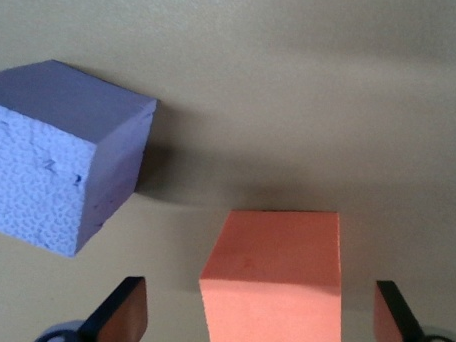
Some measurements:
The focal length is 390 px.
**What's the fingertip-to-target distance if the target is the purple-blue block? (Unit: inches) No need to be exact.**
Approximately 4 in.

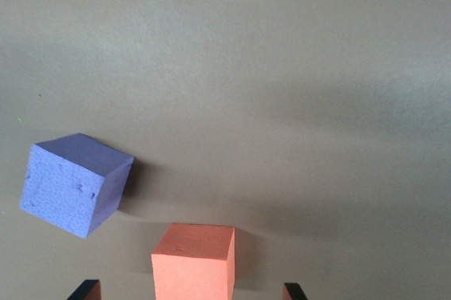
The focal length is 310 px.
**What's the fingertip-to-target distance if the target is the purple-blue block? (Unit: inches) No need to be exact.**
Approximately 5 in.

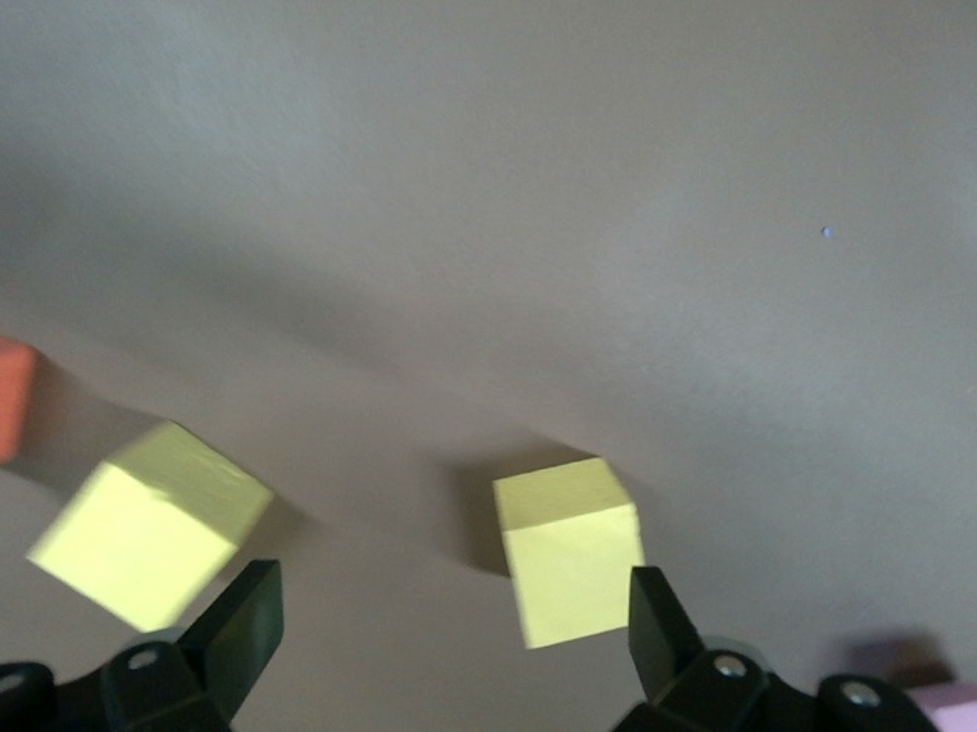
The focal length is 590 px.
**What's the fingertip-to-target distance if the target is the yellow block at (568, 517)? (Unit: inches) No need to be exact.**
Approximately 4 in.

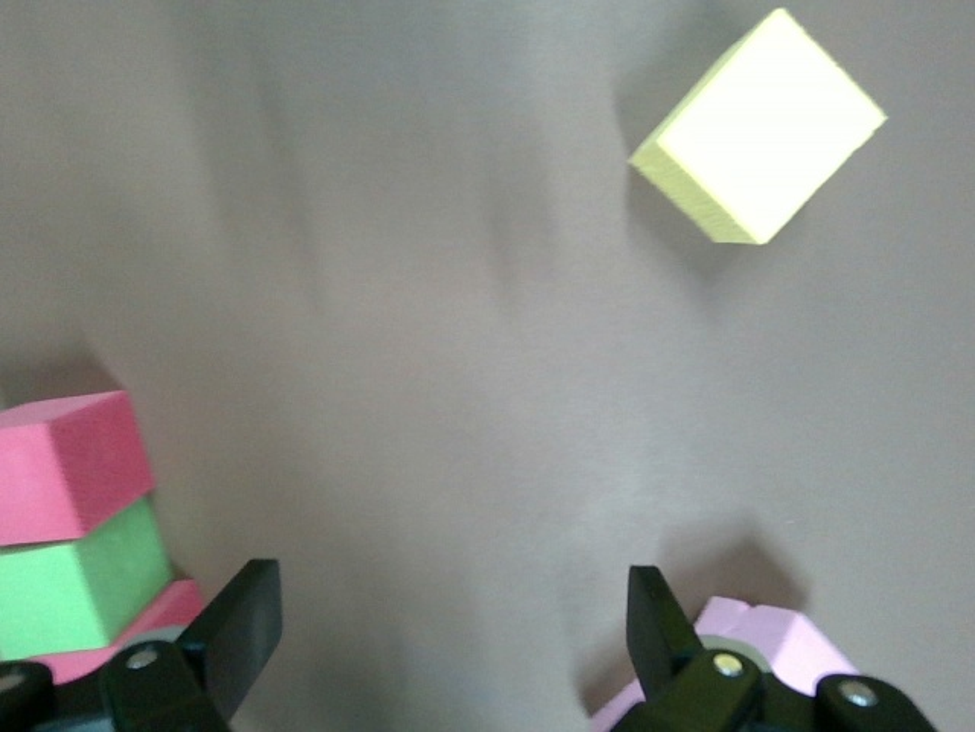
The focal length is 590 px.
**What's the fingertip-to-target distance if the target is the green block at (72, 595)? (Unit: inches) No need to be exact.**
Approximately 10 in.

